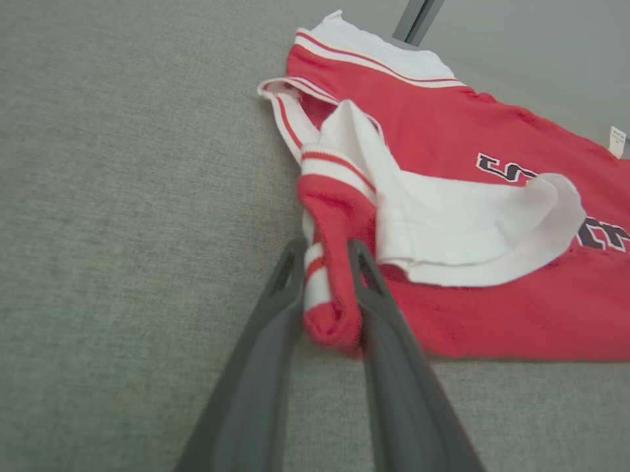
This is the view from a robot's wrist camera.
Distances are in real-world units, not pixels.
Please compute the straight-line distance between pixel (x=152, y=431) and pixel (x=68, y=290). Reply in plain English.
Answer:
From pixel (x=152, y=431) to pixel (x=68, y=290) it is 5.7 cm.
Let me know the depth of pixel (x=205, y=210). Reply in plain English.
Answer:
The z-distance from the camera to pixel (x=205, y=210) is 14.5 cm.
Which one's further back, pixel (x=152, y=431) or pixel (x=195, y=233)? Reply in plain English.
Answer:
Of pixel (x=152, y=431) and pixel (x=195, y=233), the one with the larger depth is pixel (x=195, y=233).
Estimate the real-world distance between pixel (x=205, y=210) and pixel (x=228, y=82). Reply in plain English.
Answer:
Going straight from pixel (x=205, y=210) to pixel (x=228, y=82) covers 9.9 cm.
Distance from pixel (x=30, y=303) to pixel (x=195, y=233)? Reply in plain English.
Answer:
The vector from pixel (x=195, y=233) to pixel (x=30, y=303) has a length of 5.9 cm.
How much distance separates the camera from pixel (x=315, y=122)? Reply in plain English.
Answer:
Relative to the camera, pixel (x=315, y=122) sits at a depth of 18.9 cm.
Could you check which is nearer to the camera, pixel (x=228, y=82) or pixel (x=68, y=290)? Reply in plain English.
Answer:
Of the two, pixel (x=228, y=82) and pixel (x=68, y=290), the one nearest the camera is pixel (x=68, y=290).
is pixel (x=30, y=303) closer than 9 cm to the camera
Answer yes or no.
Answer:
no
